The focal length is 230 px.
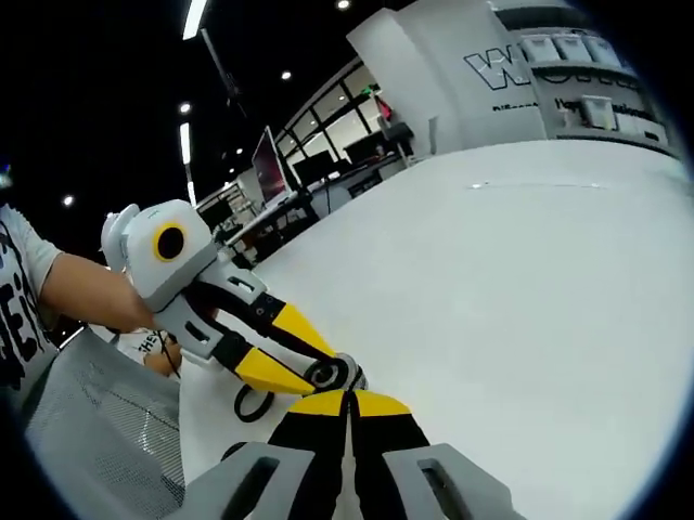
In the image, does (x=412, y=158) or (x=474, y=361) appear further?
(x=412, y=158)

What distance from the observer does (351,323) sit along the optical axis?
0.204 meters

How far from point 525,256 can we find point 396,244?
17.1 cm

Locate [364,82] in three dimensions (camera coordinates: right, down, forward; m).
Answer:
(0.214, -2.653, 2.303)

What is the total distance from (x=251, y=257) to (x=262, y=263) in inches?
127.39

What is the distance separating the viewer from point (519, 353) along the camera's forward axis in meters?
0.101

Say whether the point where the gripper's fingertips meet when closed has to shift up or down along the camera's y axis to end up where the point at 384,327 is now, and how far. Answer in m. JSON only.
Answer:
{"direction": "up", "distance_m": 0.021}

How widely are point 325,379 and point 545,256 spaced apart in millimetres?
205

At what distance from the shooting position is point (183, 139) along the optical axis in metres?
1.810

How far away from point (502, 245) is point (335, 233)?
0.354 meters

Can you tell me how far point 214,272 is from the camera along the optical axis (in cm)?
16.5

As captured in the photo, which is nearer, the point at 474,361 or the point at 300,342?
the point at 474,361

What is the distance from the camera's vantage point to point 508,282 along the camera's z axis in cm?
15.1

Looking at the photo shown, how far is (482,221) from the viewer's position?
0.814ft

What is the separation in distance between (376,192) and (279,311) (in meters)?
0.627

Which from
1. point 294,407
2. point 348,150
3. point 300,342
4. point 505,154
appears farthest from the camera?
point 348,150

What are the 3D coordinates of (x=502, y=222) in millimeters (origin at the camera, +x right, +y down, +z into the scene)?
(182, -64, 223)

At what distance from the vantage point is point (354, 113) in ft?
9.084

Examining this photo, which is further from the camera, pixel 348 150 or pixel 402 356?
pixel 348 150

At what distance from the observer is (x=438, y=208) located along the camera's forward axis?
1.147 ft

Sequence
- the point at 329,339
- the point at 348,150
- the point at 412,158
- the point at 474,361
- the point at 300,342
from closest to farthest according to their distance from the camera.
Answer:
1. the point at 474,361
2. the point at 300,342
3. the point at 329,339
4. the point at 412,158
5. the point at 348,150

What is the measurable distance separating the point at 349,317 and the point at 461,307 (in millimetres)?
102

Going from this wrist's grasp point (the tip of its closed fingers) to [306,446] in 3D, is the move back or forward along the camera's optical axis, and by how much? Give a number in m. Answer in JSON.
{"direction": "back", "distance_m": 0.068}

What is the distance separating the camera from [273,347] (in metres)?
0.225

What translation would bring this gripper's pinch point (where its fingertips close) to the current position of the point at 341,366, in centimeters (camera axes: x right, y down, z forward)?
(-0.9, -0.5, 1.1)

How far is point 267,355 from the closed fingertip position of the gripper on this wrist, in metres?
0.055

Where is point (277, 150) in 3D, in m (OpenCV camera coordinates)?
(-0.213, -0.374, 0.580)
